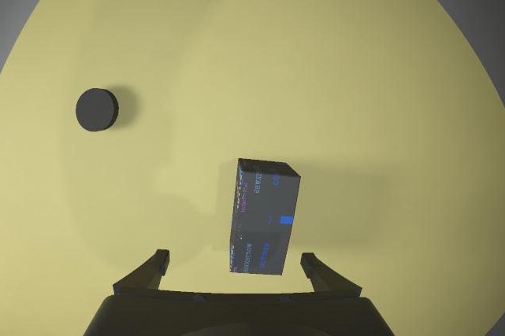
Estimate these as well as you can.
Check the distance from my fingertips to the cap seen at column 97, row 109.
It measures 16.9 centimeters.
